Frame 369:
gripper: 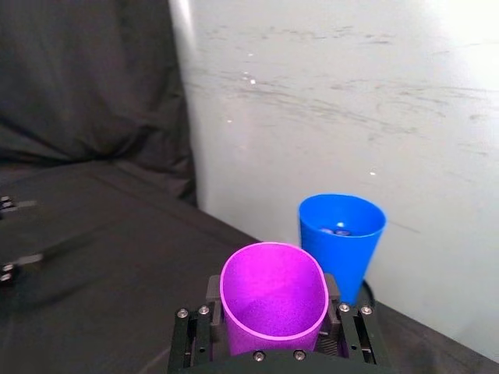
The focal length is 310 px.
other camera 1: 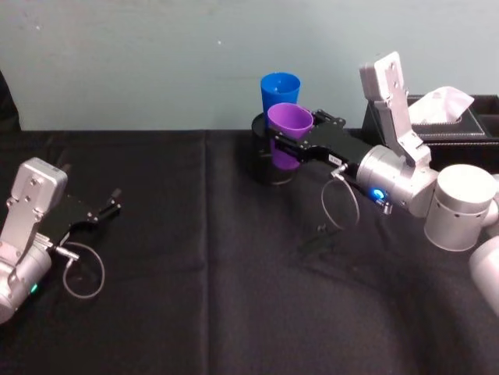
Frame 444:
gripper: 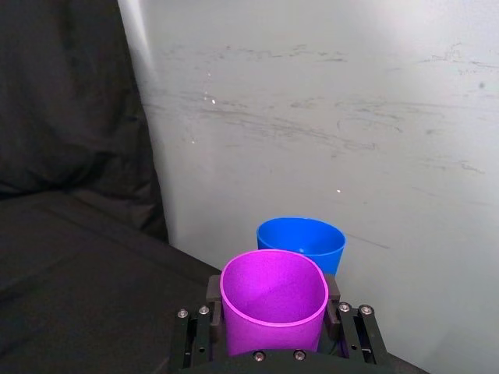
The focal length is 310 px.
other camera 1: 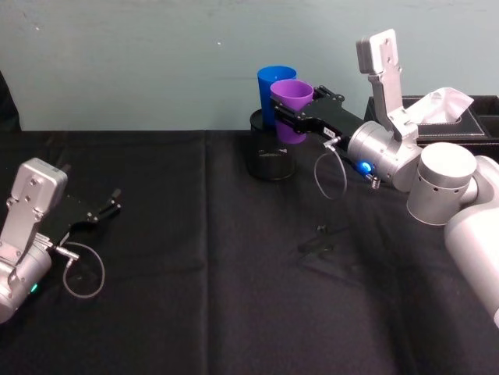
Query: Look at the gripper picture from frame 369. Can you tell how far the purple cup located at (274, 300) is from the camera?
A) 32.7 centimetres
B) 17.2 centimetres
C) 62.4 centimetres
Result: B) 17.2 centimetres
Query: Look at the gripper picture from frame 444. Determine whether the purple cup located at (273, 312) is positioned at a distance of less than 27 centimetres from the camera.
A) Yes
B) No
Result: A) Yes
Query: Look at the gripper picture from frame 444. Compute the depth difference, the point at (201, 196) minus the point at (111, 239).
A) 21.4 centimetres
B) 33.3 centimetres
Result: B) 33.3 centimetres
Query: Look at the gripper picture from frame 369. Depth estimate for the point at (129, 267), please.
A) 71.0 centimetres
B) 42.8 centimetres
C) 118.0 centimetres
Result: B) 42.8 centimetres
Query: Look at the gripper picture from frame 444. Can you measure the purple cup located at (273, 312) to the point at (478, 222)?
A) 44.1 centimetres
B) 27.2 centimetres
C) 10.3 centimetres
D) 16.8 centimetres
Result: A) 44.1 centimetres
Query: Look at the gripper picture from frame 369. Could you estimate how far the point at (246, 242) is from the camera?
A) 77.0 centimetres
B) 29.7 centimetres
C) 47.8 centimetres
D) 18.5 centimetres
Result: C) 47.8 centimetres
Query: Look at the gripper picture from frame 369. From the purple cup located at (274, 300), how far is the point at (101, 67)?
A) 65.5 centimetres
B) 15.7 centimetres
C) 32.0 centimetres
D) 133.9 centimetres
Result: A) 65.5 centimetres
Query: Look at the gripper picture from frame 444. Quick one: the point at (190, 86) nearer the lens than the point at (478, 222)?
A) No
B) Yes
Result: A) No
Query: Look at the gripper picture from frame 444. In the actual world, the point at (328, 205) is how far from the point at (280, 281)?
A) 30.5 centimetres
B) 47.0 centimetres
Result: B) 47.0 centimetres
